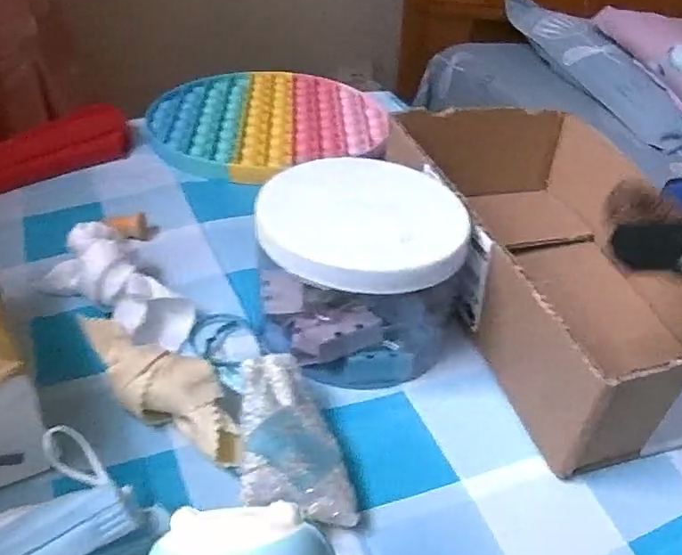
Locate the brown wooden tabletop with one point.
Brown wooden tabletop not found

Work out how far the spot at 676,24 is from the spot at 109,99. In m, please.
Approximately 0.990 metres

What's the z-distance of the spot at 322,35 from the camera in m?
Approximately 1.246 metres

